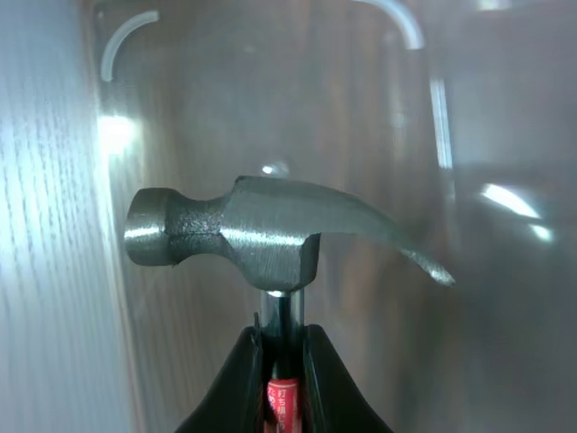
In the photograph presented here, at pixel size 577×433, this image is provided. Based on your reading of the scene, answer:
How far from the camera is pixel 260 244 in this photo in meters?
0.081

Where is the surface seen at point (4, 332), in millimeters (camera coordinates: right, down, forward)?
(-137, 56, 183)

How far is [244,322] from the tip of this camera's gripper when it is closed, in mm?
97

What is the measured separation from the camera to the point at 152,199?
86mm

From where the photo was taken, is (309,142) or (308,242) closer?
(308,242)

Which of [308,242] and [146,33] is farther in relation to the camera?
[146,33]

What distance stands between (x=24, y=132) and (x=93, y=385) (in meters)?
0.126

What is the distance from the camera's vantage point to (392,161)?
0.189 m

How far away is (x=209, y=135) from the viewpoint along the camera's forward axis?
183mm

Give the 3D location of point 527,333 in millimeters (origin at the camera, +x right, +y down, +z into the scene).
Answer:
(121, 60, 200)

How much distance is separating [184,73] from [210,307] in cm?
11.1

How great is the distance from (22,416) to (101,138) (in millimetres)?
142

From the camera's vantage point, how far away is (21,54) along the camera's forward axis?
17.6cm

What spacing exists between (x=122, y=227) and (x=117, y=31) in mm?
91

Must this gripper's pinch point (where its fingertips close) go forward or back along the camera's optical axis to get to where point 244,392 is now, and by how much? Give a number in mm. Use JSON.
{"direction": "back", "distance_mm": 29}

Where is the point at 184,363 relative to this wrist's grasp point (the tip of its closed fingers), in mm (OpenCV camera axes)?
(-48, 38, 94)

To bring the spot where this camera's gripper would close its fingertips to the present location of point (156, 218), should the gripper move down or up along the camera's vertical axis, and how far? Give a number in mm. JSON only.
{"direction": "up", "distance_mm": 34}

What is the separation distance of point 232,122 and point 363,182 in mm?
68

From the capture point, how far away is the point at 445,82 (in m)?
0.189

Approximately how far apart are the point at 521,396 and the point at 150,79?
0.242 metres

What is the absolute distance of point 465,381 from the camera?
0.199m

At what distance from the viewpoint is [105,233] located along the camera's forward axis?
183 millimetres

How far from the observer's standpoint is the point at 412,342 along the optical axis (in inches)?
7.70

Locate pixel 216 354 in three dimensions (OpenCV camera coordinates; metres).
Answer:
(-0.035, 0.067, 0.189)
